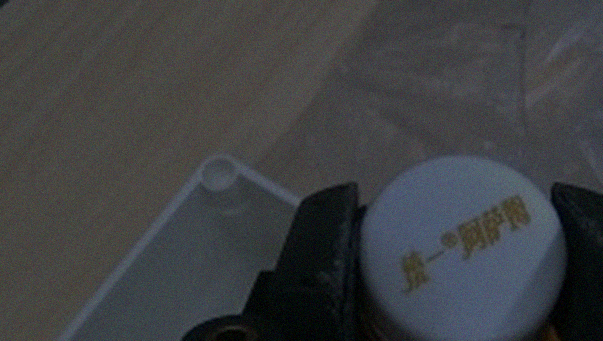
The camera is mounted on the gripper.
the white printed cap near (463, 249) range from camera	8.9 cm
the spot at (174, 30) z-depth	45.6 cm
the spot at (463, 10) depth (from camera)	27.6 cm
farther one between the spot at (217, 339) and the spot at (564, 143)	the spot at (564, 143)
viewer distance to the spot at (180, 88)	43.3 cm
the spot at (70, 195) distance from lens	41.0 cm
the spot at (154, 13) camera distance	46.5 cm
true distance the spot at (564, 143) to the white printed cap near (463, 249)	22.6 cm
